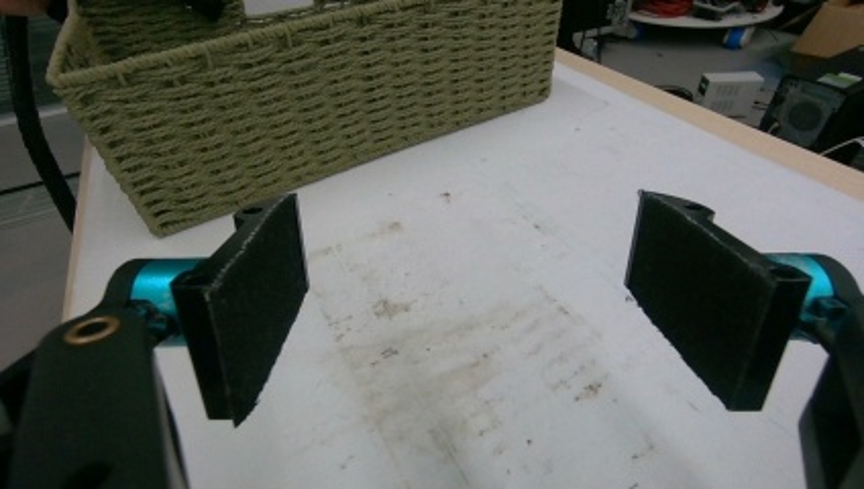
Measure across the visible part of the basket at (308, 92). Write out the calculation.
Real size ≈ 31.5 cm
Edges: (76, 118), (488, 118)
Size in the image = 488 - 76 = 412 px
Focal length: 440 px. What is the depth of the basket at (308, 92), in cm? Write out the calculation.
Depth = focal length × real size / size in the image = 440 × 31.5 / 412 = 33.6 cm
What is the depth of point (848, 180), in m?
0.351
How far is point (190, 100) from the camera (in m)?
0.287
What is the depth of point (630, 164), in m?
0.361
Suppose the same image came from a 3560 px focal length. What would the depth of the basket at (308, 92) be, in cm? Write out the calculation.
Depth = focal length × real size / size in the image = 3560 × 31.5 / 412 = 272.2 cm
